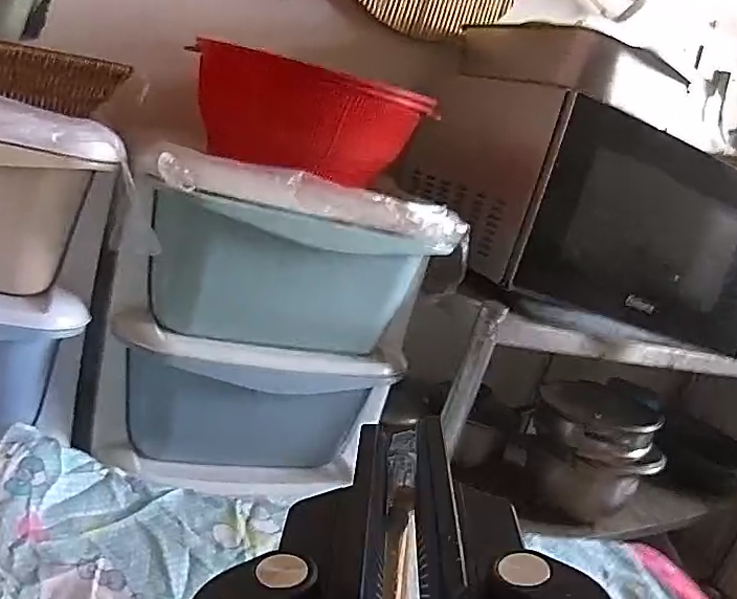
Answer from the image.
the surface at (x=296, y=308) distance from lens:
65.6 cm.
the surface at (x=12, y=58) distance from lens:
51.2 cm.
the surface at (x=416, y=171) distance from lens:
98.7 cm.
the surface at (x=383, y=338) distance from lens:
75.7 cm.
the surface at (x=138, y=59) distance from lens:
80.9 cm.
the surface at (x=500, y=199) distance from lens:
79.8 cm.
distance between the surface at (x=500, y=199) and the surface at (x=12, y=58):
58.8 cm.
